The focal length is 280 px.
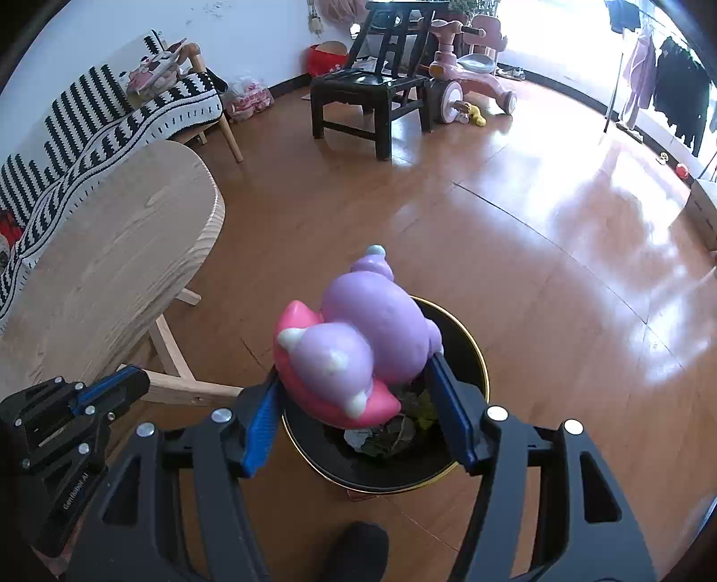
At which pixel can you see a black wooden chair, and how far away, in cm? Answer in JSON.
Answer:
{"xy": [372, 90], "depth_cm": 75.0}

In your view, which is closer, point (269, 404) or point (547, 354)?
point (269, 404)

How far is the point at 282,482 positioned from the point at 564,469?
57.4cm

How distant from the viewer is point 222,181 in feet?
3.364

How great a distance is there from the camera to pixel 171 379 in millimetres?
303

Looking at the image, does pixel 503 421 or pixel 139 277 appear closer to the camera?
pixel 503 421

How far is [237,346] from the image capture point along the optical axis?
0.623 metres

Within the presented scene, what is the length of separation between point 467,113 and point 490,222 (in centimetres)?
73.8

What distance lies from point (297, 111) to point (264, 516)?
1817mm

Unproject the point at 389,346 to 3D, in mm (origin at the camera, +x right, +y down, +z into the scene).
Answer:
(11, 19, 99)

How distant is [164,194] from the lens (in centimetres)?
23.3

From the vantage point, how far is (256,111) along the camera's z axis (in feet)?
4.635

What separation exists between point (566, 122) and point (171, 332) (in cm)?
232.6

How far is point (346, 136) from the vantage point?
107.5 cm

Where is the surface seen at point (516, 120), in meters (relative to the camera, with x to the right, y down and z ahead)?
(0.876, -0.964, 1.119)

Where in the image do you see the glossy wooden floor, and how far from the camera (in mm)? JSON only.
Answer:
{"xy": [516, 251], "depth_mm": 672}

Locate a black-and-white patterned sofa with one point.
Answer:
(90, 117)

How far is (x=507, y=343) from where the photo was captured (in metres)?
0.550

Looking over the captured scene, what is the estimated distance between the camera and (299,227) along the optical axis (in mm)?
804

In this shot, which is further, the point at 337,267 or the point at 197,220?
the point at 337,267

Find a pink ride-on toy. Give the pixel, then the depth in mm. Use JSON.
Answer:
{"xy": [471, 76], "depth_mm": 923}
